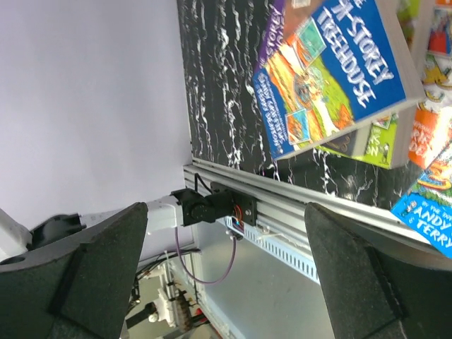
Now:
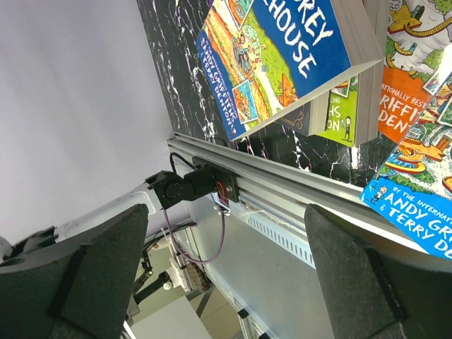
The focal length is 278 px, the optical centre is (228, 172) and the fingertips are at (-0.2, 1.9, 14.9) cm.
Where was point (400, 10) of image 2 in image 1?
[432, 70]
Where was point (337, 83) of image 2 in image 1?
[382, 117]
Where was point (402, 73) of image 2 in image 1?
[432, 114]
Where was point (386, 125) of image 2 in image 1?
[416, 154]
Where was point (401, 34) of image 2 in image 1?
[432, 87]
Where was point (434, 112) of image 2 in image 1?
out of view
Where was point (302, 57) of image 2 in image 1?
[363, 92]
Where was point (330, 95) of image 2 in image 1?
[371, 127]
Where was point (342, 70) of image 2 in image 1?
[398, 103]
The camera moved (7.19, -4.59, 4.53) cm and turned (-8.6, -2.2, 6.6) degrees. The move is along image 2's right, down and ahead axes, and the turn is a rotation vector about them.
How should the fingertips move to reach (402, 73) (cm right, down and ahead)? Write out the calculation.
Match in image 1: (432, 114)
Lens distortion: small
With the camera's turn undone = (432, 114) rotated by (8.6, 2.2, -6.6) degrees = (449, 40)
Disparity in x = 449 − 402 = 47 px
Pixels from centre = 449 − 228 = 221 px
Depth = (focal length × move right − pixels from centre × move ahead) / disparity = (278 × 7.19 − 221 × 4.53) / 47 = (1998.82 − 1001.13) / 47 = 997.69 / 47 = 21.2 cm
Right of the camera ≈ 13.5 cm
Down from the camera ≈ -7.7 cm
From the fingertips = (right, down, depth) − fingertips = (13.5, -7.7, 21.2) − (-0.2, 1.9, 14.9) = (13.7, -9.6, 6.3) cm
Would closing now pinch that exact spot? no
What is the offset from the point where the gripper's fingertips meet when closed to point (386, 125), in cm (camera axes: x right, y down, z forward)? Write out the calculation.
Match in image 1: (416, 154)
Lens distortion: small
With the camera's turn undone = (416, 154) rotated by (8.6, 2.2, -6.6) degrees = (432, 87)
Disparity in x = 432 − 386 = 46 px
Pixels from centre = 432 − 228 = 204 px
Depth = (focal length × move right − pixels from centre × move ahead) / disparity = (278 × 7.19 − 204 × 4.53) / 46 = (1998.82 − 924.12) / 46 = 1074.7 / 46 = 23.4 cm
Right of the camera = (x − centre x) × depth / focal length = (386 − 228) × 23.4 / 278 = 13.3 cm
Down from the camera = (y − centre y) × depth / focal length = (125 − 172) × 23.4 / 278 = -4.0 cm
From the fingertips = (right, down, depth) − fingertips = (13.3, -4.0, 23.4) − (-0.2, 1.9, 14.9) = (13.5, -5.9, 8.5) cm
Would closing now pinch that exact spot? no
